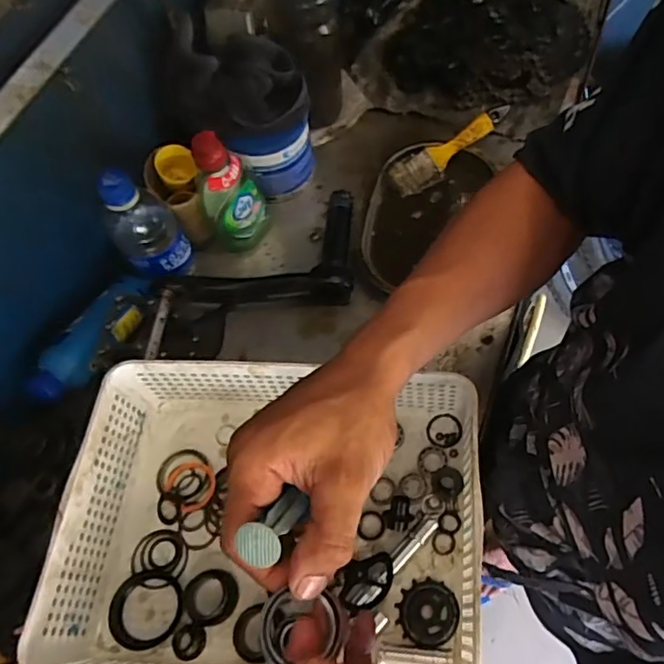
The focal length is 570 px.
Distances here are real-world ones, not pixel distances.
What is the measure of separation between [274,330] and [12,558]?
31.7 cm

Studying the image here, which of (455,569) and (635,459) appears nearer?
(635,459)

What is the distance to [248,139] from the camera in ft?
2.028

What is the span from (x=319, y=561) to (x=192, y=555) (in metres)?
0.292

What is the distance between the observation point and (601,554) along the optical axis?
1.116 feet

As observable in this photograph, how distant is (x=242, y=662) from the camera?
478mm

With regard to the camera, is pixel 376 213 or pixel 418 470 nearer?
pixel 418 470

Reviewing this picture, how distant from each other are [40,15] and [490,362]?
19.05 inches

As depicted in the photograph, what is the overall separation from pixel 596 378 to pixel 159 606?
413 mm

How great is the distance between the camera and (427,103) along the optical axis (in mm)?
725

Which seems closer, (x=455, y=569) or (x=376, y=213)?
(x=455, y=569)

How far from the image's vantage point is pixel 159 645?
49.5 centimetres

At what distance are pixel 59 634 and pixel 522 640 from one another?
0.969 m

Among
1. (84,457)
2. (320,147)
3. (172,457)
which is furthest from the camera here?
(320,147)

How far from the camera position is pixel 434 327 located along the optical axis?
0.342 meters

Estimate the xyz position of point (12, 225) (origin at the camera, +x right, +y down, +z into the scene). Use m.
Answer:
(-0.268, -0.091, 0.530)

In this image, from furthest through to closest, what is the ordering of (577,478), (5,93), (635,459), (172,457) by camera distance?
(172,457) > (5,93) > (577,478) > (635,459)

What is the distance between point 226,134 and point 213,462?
334mm

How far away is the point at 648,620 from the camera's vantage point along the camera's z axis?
0.977 ft

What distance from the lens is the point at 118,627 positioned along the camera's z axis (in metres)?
0.497

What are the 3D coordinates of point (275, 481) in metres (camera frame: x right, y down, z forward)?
(-0.026, 0.075, 0.289)

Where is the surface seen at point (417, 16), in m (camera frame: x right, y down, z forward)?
(0.126, -0.449, 0.802)

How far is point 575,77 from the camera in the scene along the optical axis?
712 millimetres
